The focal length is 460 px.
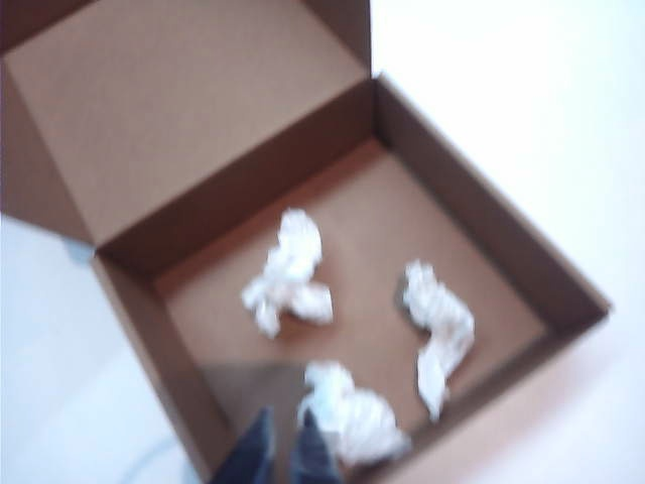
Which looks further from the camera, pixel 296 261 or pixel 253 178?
pixel 253 178

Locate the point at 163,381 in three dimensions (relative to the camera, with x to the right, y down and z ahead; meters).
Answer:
(-0.084, 0.070, 0.232)

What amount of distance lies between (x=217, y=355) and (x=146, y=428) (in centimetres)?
6.0

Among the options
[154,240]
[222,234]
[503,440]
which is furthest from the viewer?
[222,234]

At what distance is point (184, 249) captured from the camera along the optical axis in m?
0.305

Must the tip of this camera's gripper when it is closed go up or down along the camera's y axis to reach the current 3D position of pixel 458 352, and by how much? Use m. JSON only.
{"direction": "down", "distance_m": 0.024}

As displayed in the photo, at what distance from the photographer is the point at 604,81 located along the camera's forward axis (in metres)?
0.320

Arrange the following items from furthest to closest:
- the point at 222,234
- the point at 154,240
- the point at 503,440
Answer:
the point at 222,234, the point at 154,240, the point at 503,440

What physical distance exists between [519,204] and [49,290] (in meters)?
0.324

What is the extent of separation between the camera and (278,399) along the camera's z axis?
0.276 metres

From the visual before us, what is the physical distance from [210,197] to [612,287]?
248 millimetres

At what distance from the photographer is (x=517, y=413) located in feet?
0.855

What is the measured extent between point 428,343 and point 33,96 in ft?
0.982

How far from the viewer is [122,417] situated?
0.287 metres

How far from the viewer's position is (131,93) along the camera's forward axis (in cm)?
29.1

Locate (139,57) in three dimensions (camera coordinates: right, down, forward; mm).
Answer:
(-125, -121, 300)

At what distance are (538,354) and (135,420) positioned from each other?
241 millimetres

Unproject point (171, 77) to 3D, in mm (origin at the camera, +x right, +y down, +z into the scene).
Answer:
(-101, -105, 291)

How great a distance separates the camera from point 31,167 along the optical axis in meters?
0.256

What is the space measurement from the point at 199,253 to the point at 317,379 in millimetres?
123

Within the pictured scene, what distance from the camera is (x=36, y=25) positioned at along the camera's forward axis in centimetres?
32.0

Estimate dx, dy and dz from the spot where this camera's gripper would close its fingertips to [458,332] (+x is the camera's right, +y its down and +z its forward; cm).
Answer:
(7.9, 1.1, 15.7)

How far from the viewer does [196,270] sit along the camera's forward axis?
310 millimetres

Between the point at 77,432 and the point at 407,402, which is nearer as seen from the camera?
the point at 407,402

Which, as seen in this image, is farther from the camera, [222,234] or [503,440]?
[222,234]

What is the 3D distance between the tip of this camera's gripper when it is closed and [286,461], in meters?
0.192

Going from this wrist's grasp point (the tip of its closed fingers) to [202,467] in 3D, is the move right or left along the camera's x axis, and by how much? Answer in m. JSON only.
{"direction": "left", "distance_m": 0.051}
